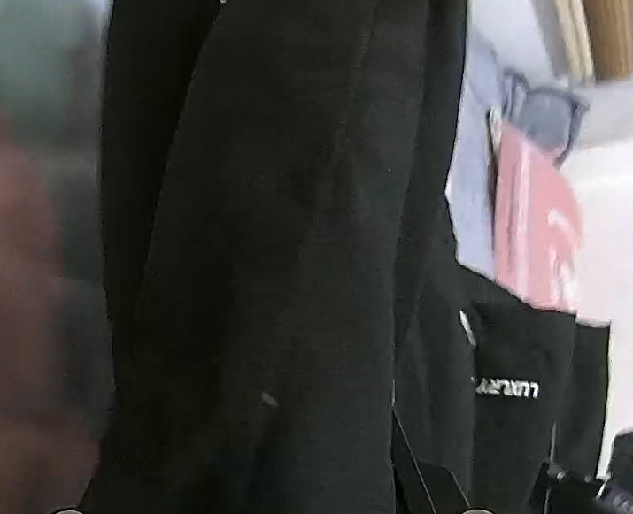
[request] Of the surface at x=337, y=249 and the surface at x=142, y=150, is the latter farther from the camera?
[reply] yep
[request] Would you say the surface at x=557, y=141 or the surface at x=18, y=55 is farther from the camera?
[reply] the surface at x=557, y=141
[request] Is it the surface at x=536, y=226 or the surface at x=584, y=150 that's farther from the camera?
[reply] the surface at x=584, y=150
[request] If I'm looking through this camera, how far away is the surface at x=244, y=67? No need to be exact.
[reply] ~92 mm
